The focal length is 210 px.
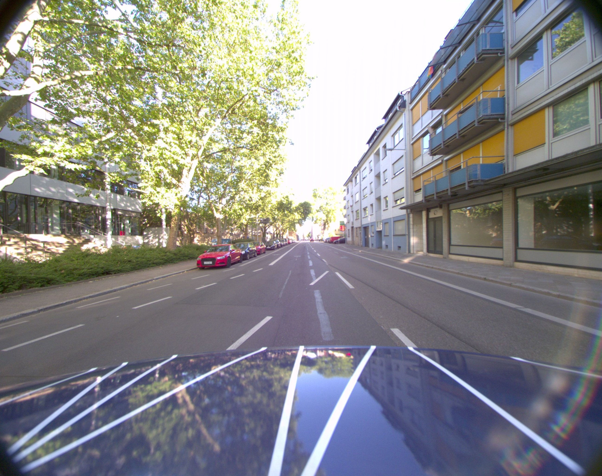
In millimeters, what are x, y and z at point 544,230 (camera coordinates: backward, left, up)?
(-12748, -14631, 605)

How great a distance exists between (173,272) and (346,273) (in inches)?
362

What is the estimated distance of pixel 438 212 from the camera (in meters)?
14.0

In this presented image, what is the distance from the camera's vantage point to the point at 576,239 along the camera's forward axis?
41.7ft

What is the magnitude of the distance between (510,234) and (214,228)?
2243 inches

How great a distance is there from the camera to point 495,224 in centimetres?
1275

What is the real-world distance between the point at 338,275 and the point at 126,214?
28.5m

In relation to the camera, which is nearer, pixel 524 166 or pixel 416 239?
pixel 524 166

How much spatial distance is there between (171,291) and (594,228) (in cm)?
2288

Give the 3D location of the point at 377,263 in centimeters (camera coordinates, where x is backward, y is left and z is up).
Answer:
(-1357, -485, -148)

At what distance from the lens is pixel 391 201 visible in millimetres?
21038

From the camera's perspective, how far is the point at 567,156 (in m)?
7.00

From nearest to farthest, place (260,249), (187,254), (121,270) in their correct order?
(121,270) < (187,254) < (260,249)

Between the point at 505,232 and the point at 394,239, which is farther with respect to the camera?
the point at 394,239

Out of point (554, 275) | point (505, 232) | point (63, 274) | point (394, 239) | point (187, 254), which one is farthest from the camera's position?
point (394, 239)

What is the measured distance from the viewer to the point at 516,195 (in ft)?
28.4

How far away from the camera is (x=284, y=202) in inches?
1514

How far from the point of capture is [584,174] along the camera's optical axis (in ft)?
21.5

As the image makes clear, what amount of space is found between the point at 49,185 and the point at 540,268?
106 ft

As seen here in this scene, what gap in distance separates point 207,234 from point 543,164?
54.9 metres

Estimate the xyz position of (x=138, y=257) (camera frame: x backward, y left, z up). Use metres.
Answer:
(-11.48, 8.91, -0.92)

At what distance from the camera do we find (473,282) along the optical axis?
7830 millimetres

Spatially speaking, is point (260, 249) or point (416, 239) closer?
point (416, 239)
